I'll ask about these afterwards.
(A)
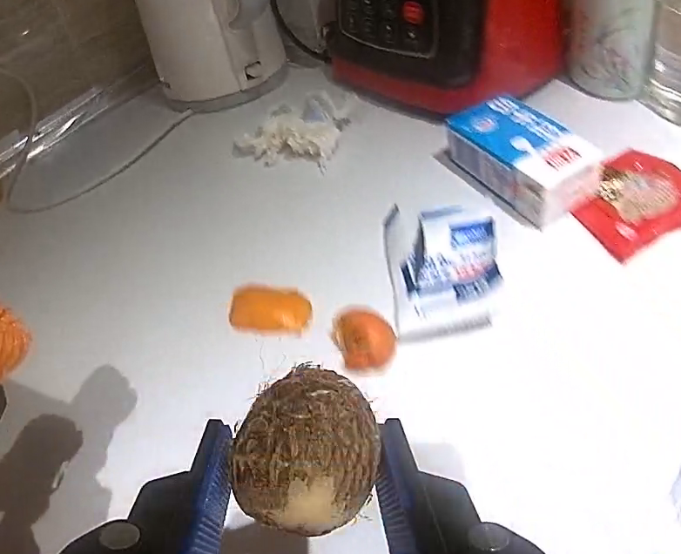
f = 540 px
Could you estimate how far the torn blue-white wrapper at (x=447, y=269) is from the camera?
33.4cm or so.
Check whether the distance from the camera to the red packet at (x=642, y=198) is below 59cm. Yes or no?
Yes.
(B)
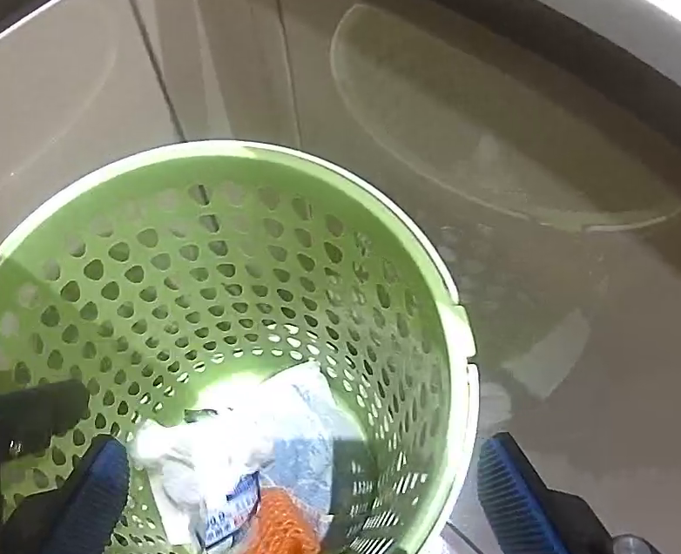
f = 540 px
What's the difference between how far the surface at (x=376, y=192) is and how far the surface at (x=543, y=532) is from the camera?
That's about 17.9cm.
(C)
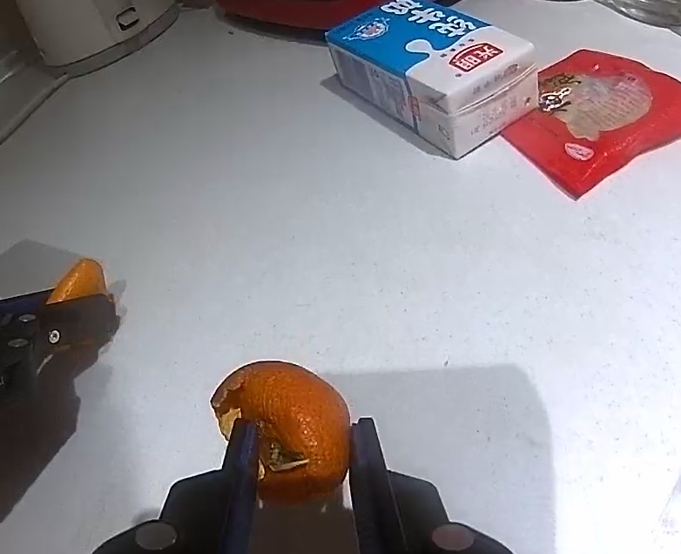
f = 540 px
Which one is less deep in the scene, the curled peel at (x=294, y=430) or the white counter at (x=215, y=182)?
That's the curled peel.
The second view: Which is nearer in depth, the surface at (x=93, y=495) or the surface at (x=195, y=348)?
the surface at (x=93, y=495)
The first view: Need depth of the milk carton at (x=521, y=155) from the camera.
Somewhere near 34.7cm.
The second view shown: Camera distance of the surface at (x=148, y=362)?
40.7cm, roughly.
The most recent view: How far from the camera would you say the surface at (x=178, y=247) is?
25.7cm.
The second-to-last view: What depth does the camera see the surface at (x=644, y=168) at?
14.5cm.
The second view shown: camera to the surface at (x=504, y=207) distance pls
Roughly 21.8cm.
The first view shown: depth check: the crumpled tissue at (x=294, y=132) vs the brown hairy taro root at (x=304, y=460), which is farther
The crumpled tissue is deeper.
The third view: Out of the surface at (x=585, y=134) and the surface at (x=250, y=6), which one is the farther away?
The surface at (x=250, y=6).
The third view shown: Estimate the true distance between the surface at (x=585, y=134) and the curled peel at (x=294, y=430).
It comes to 21.0cm.
